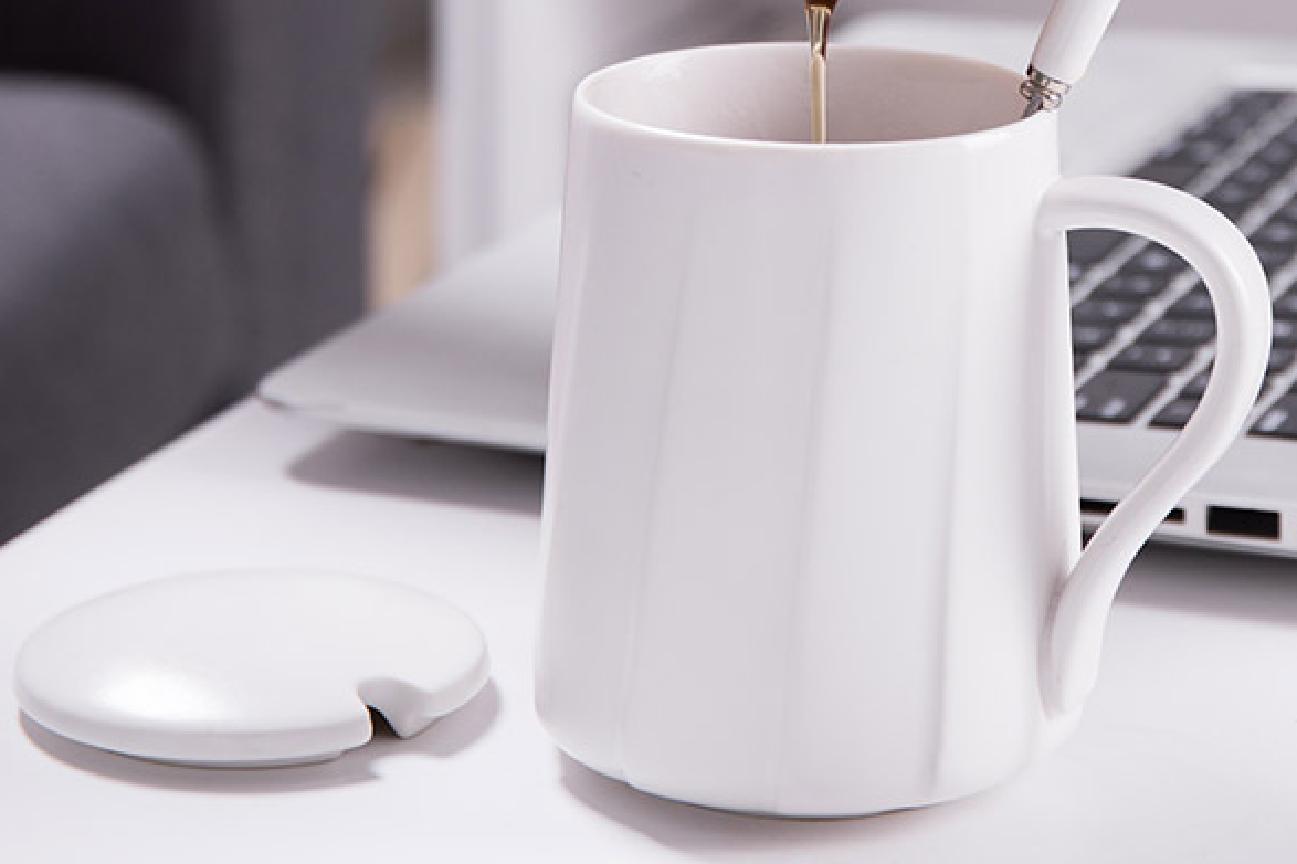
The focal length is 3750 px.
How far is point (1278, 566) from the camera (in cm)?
66.7
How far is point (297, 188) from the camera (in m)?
1.494
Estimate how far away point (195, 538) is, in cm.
68.3
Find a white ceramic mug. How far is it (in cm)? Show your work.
Position in the image: (836, 429)
Edges: (783, 814), (889, 51)
Size in pixels = sqrt((889 - 783)**2 + (814 - 51)**2) = 770 px
Real size ~ 11.6 cm
Distance = focal length * real size / size in pixels = 3750 * 11.6 / 770 = 56.5 cm
